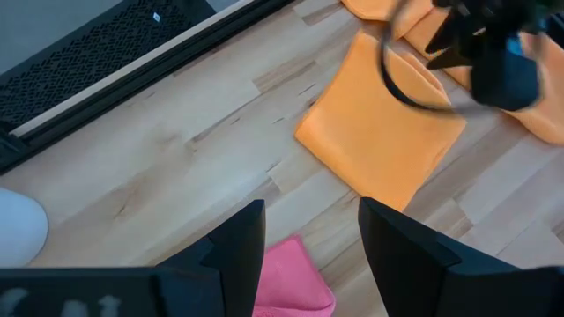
[INFO] TCP lateral offset to the white pot at <24, 227>: 293 mm to the left.
[INFO] distance, fingertips to the orange towel at <379, 141>: 288 mm.
[INFO] lens-to-white pot at <24, 227> distance: 307 mm.
